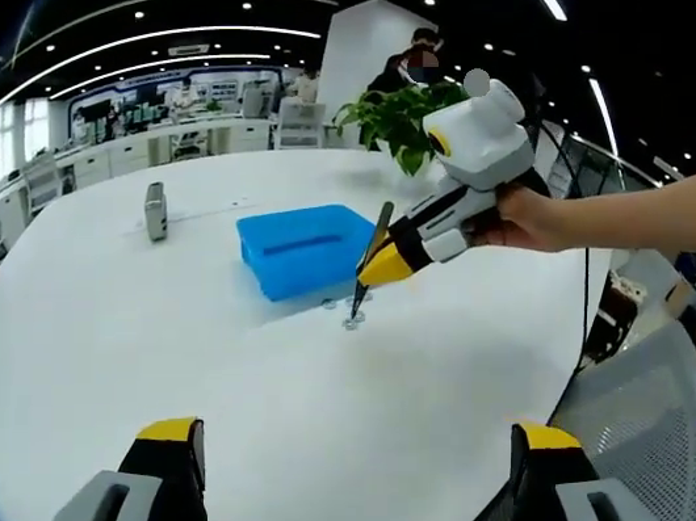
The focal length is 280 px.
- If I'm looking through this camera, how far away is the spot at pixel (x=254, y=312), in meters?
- 0.272m
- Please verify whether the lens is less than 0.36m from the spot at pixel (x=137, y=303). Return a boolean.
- True
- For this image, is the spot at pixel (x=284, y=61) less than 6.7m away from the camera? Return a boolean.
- True
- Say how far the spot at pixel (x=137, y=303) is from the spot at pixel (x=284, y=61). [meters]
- 6.184m
